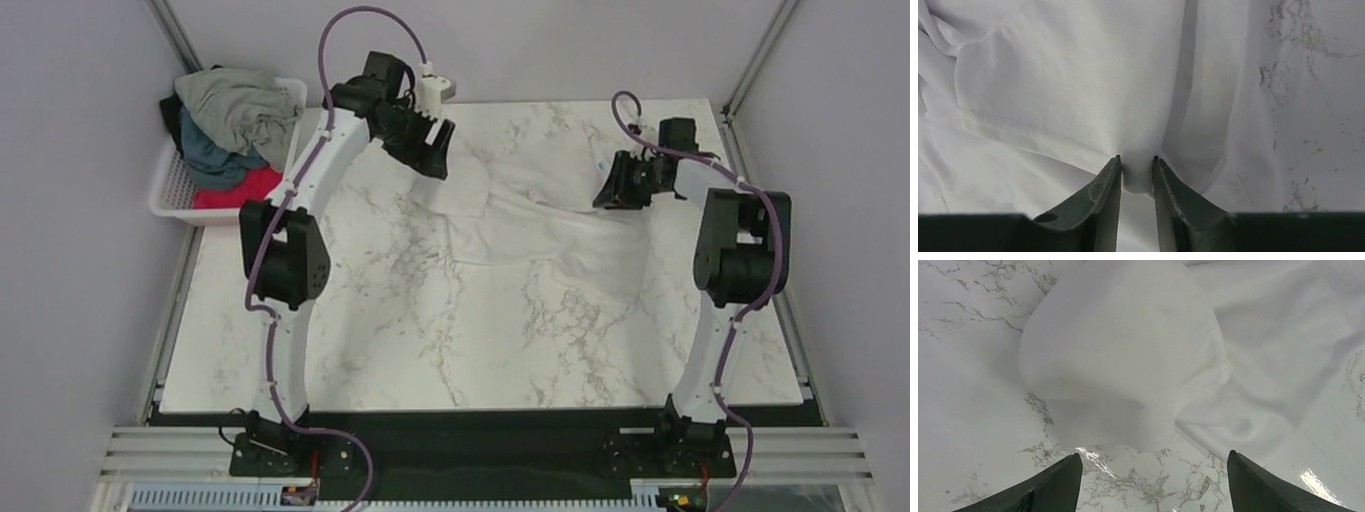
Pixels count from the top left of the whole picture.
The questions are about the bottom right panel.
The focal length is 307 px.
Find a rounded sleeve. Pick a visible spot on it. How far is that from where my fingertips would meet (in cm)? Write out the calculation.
Where the fingertips would meet: pixel (1152, 459), depth ~ 14.9 cm
Rounded sleeve: pixel (1120, 350), depth ~ 19.6 cm
Ahead = object depth - fingertip depth = 19.6 - 14.9 = 4.7 cm
Right of the fingertips ~ -2.1 cm
Down from the fingertips ~ -6.4 cm
Total distance = sqrt(ahead**2 + right**2 + down**2) = sqrt(4.7**2 + (-2.1)**2 + (-6.4)**2) = 8.2 cm
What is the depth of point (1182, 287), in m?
0.220
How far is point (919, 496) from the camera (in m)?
0.258
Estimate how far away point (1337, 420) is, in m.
0.322
